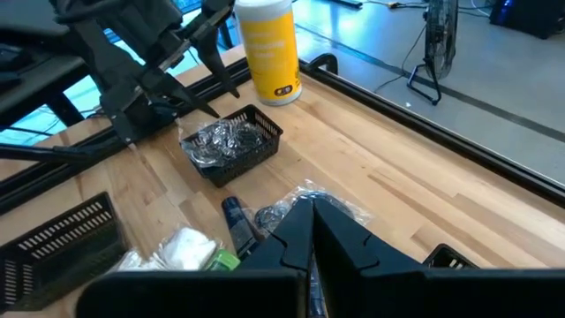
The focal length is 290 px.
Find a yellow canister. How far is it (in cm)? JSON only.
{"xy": [266, 20], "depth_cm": 49.9}
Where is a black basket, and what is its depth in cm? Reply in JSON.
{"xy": [71, 248], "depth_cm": 44.8}
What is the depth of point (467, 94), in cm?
191.3
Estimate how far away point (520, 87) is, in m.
1.89
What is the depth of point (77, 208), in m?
0.44
